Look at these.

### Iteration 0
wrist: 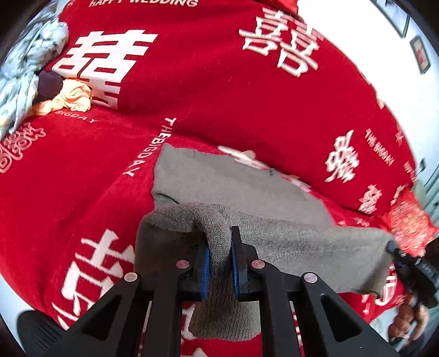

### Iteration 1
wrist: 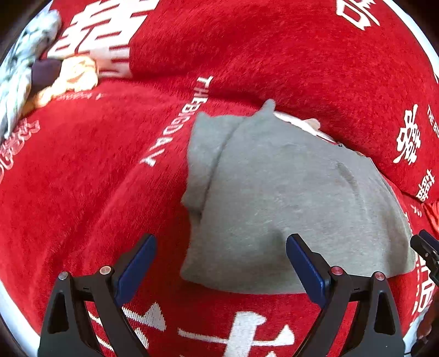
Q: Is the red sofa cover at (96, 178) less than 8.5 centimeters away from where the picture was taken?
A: No.
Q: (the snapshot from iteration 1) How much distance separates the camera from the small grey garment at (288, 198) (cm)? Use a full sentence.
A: The distance between the camera and the small grey garment at (288, 198) comes out to 16.1 centimeters.
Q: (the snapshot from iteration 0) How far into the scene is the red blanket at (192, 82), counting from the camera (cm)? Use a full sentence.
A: The distance between the lens and the red blanket at (192, 82) is 36.7 centimeters.
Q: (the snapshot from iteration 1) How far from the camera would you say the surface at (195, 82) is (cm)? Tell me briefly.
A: The camera depth at the surface at (195, 82) is 30.4 centimeters.
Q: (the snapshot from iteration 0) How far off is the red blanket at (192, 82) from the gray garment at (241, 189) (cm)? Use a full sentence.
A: The red blanket at (192, 82) lies at a distance from the gray garment at (241, 189) of about 29.6 centimeters.
